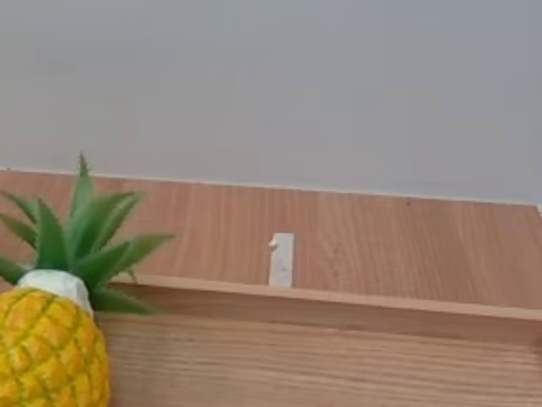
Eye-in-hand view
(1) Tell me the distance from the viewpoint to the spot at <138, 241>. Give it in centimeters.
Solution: Roughly 30.8 centimeters.
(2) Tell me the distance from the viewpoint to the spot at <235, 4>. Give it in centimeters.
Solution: Roughly 43.8 centimeters.
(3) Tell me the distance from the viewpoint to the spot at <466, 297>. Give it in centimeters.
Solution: Roughly 39.2 centimeters.
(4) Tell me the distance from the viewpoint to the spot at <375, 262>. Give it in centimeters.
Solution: Roughly 41.6 centimeters.
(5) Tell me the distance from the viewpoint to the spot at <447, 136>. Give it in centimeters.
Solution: Roughly 47.1 centimeters.
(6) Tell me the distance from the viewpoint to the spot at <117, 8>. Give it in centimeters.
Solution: Roughly 44.2 centimeters.
